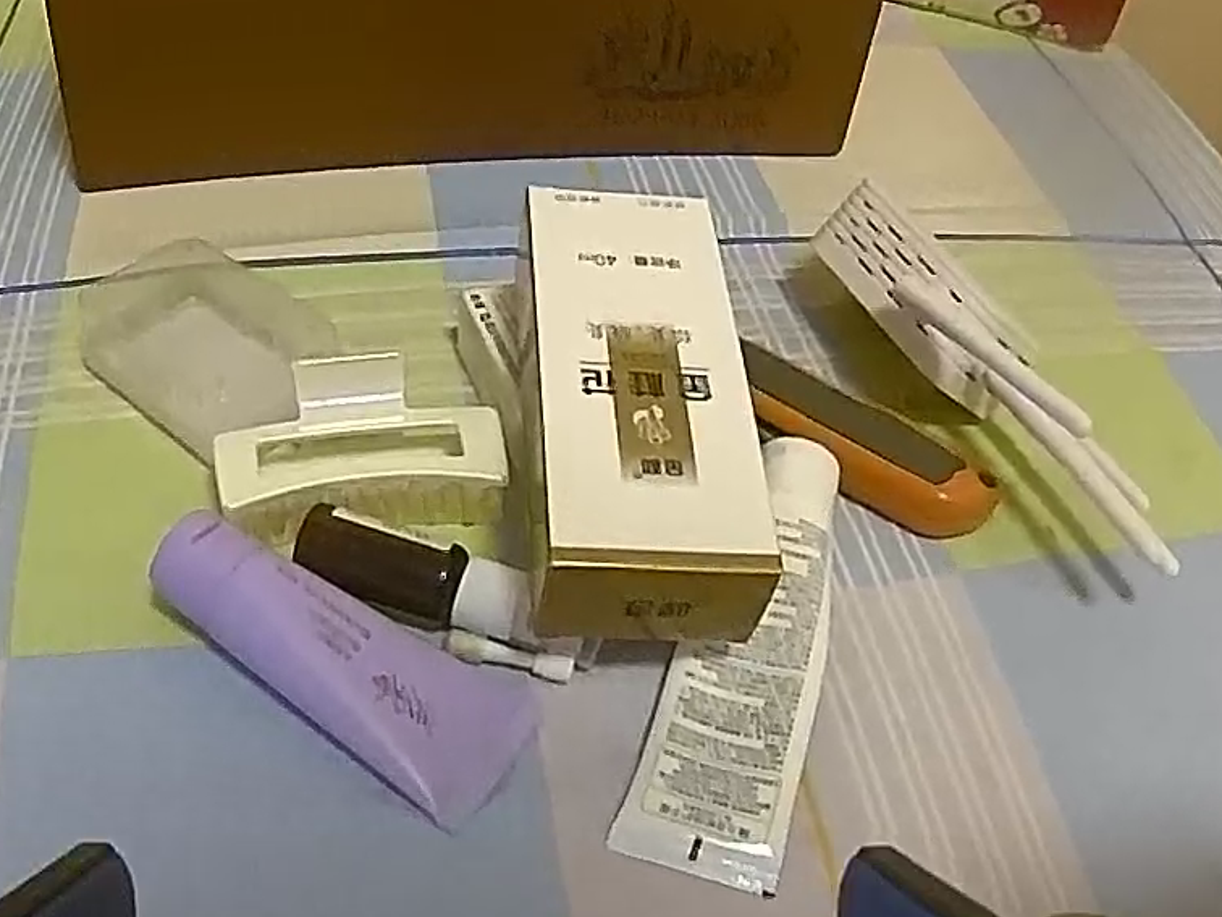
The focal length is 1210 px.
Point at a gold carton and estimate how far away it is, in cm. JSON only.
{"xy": [644, 422], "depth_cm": 31.0}
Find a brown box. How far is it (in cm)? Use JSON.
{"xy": [458, 10], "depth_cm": 42.7}
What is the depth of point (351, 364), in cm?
35.7
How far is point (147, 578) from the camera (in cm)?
34.8
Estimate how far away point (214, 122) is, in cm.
45.2
